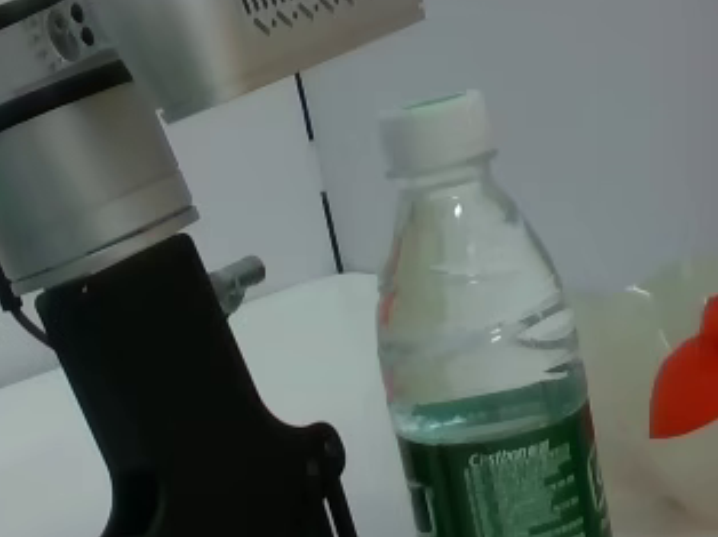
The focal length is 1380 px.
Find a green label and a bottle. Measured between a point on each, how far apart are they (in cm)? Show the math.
Green label: pixel (508, 506), depth ≈ 40.9 cm
Bottle: pixel (479, 339), depth ≈ 40.2 cm
Offset in the image plane ≈ 5.0 cm
Depth offset = 40.9 - 40.2 = 0.7 cm
Total distance = sqrt(offset in the image plane^2 + depth offset^2) = sqrt(5.0^2 + 0.7^2) = 5.0 cm
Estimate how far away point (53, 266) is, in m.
0.361
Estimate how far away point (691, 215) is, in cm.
75.3
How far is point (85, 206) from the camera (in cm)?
35.7
